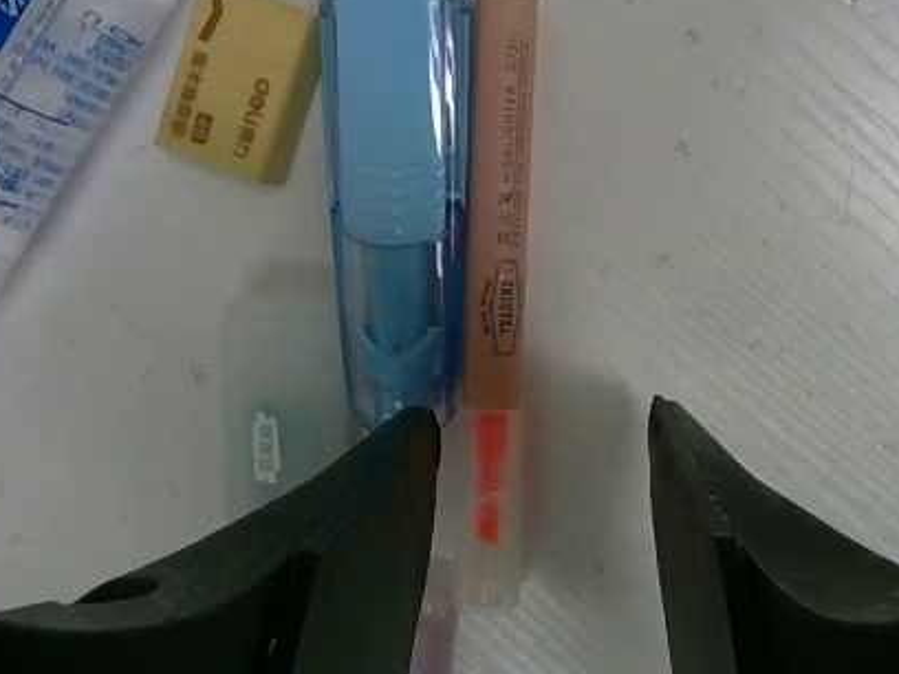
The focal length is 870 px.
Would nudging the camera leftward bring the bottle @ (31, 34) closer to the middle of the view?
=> Yes
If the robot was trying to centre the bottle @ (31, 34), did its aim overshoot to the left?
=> No
